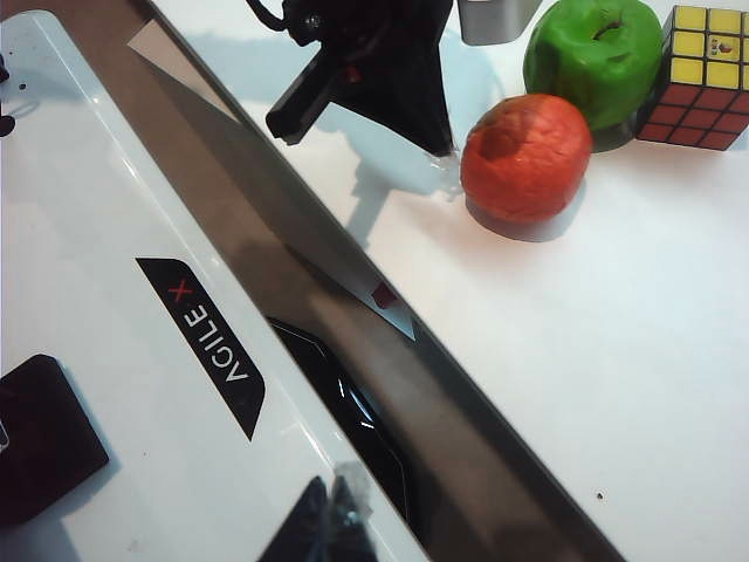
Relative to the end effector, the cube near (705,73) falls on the right.
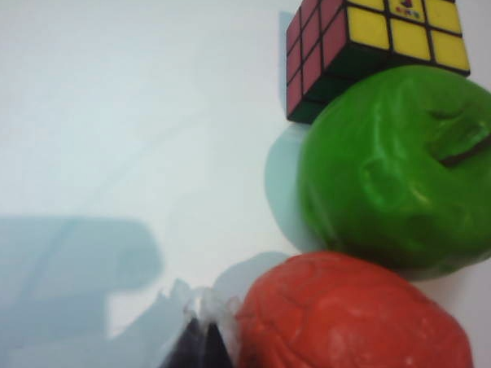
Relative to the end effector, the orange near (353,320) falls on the right.
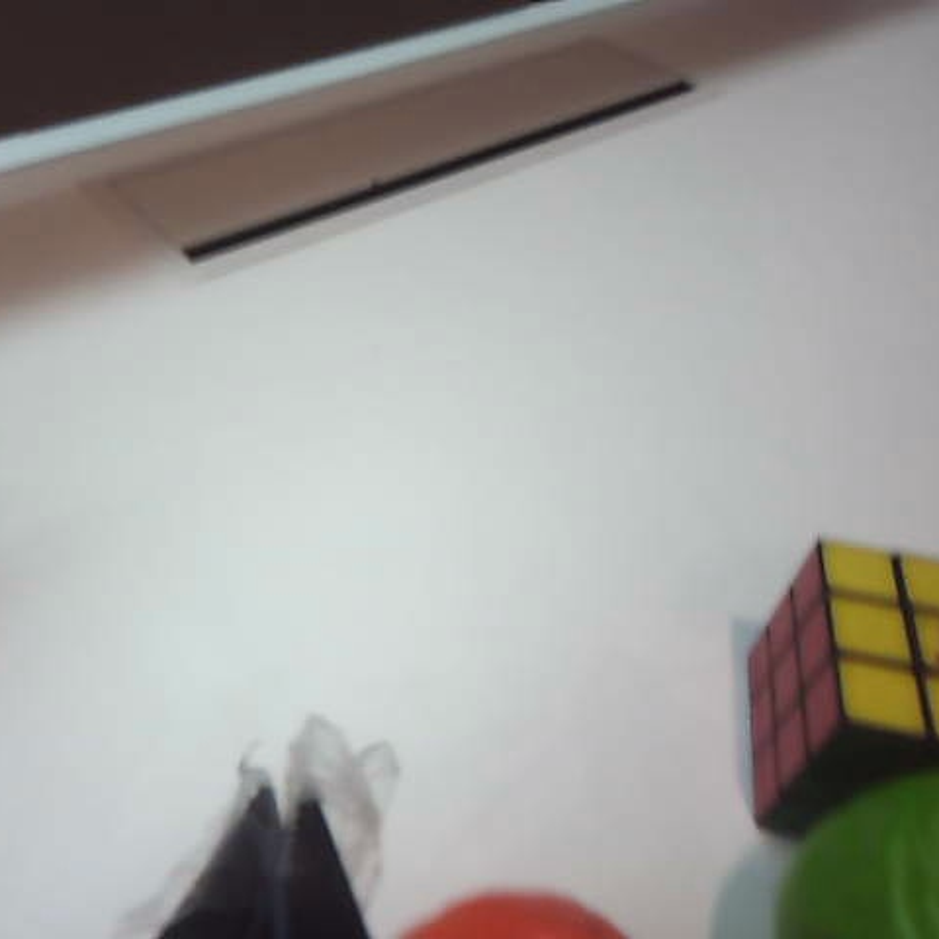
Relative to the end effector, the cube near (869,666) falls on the right.
